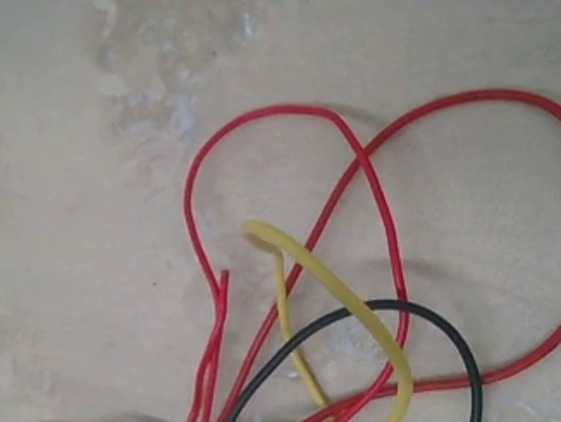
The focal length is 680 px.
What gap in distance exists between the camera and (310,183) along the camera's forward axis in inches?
9.73

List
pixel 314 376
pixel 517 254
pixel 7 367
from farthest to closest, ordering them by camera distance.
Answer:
1. pixel 7 367
2. pixel 314 376
3. pixel 517 254

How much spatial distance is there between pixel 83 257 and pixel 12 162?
0.214ft

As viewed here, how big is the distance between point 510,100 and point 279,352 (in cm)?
10.8

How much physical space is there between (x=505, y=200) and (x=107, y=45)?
0.587 ft

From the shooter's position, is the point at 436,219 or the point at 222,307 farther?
the point at 222,307

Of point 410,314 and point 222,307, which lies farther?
point 222,307

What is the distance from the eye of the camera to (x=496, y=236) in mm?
218

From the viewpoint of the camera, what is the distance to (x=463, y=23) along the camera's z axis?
0.23 m

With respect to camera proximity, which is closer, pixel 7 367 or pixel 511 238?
pixel 511 238

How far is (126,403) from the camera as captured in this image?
0.27 m

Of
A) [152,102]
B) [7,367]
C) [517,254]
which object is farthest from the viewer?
[7,367]

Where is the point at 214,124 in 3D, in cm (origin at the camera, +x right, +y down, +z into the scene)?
(-2.6, -3.3, 26.7)

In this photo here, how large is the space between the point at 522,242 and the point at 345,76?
82 millimetres

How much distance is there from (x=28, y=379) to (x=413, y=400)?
6.87 inches

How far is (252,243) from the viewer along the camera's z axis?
9.93 inches

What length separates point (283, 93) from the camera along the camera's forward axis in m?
0.26

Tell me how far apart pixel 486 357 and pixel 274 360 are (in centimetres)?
6.6

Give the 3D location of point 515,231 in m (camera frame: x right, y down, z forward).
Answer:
(0.071, 0.007, 0.216)

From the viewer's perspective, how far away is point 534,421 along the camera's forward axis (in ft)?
0.68

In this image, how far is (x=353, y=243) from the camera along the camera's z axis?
0.24 m

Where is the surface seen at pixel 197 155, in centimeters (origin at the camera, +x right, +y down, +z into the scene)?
(-3.3, -2.2, 26.9)

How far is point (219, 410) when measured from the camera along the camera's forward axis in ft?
0.83
